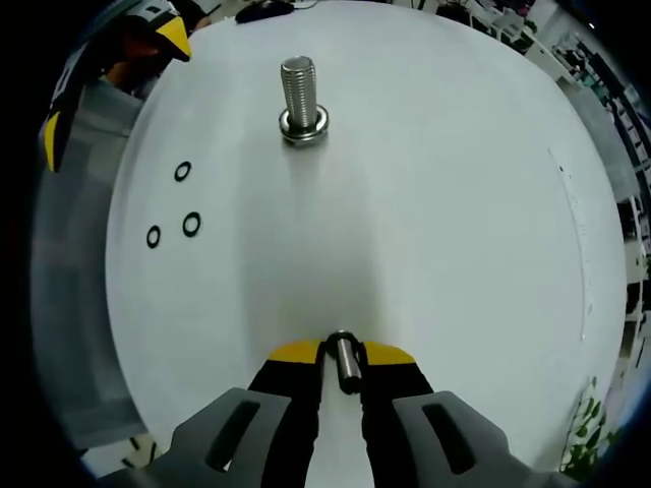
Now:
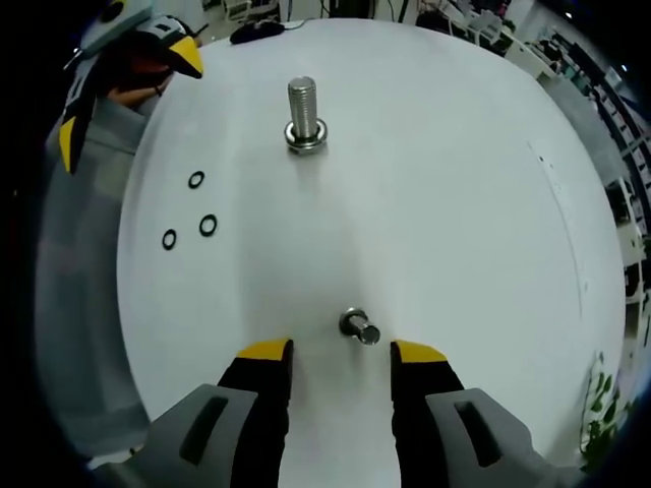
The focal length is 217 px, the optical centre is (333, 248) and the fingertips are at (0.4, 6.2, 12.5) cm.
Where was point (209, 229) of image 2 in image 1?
[193, 229]
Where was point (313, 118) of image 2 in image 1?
[312, 104]
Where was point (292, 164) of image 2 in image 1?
[287, 157]
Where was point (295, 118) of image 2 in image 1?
[290, 104]
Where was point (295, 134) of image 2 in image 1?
[291, 123]
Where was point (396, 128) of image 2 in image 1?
[409, 119]
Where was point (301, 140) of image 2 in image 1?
[298, 130]
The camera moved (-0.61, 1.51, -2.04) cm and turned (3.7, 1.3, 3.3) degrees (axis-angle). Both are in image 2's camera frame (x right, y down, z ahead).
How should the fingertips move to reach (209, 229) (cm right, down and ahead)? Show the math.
Match in image 1: (193, 229)
Lens distortion: too large to triangulate
Depth by eye ≈ 15.3 cm
Right of the camera ≈ -9.9 cm
Down from the camera ≈ -1.5 cm
Offset = (right, down, depth) − fingertips = (-9.9, -1.5, 15.3) − (0.4, 6.2, 12.5) = (-10.3, -7.7, 2.8) cm
Between the fingers? no
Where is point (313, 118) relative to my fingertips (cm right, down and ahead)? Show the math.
Match in image 1: (312, 104)
Lens distortion: too large to triangulate
Depth by eye ≈ 14.0 cm
Right of the camera ≈ -1.5 cm
Down from the camera ≈ -9.7 cm
Offset = (right, down, depth) − fingertips = (-1.5, -9.7, 14.0) − (0.4, 6.2, 12.5) = (-1.9, -15.9, 1.5) cm
Between the fingers? no
